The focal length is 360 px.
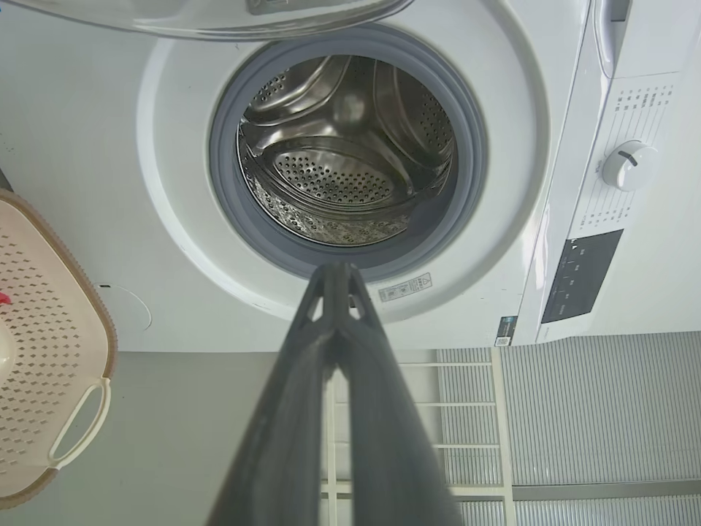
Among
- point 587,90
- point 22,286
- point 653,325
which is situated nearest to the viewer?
point 587,90

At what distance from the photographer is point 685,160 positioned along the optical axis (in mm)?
428

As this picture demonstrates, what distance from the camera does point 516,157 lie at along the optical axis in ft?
1.376

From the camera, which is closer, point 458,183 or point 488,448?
point 458,183

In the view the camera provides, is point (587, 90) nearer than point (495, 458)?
Yes

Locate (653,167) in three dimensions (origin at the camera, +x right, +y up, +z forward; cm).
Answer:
(34.7, 10.9, 40.7)

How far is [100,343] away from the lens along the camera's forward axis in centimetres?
48.2

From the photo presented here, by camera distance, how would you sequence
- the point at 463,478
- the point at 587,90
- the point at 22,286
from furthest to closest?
1. the point at 463,478
2. the point at 22,286
3. the point at 587,90

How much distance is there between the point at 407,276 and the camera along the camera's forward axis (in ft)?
1.767

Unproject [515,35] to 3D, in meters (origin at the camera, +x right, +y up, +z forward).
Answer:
(0.159, 0.221, 0.340)

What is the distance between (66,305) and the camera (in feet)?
1.496

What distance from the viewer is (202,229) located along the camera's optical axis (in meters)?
0.499

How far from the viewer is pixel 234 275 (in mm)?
544

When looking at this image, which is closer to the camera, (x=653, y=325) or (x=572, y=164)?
(x=572, y=164)

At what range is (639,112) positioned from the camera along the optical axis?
38.2cm

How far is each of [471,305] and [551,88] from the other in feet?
0.981

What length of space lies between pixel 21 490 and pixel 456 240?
57.0 cm

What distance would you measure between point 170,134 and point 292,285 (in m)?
0.263

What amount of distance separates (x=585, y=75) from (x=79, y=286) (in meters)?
0.630

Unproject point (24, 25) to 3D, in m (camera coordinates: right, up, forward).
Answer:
(-0.340, 0.248, 0.342)

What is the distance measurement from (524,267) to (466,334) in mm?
145

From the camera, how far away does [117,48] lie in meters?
0.353

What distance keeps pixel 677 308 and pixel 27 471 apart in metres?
0.930
